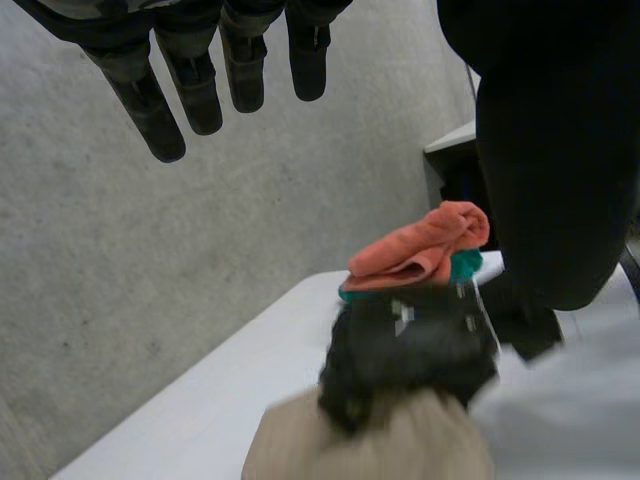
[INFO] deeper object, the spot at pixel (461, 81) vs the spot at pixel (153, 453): spot at pixel (461, 81)
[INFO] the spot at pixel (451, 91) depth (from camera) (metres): 2.19
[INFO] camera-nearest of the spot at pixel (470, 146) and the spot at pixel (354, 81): spot at pixel (354, 81)
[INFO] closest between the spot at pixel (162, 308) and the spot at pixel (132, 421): spot at pixel (132, 421)
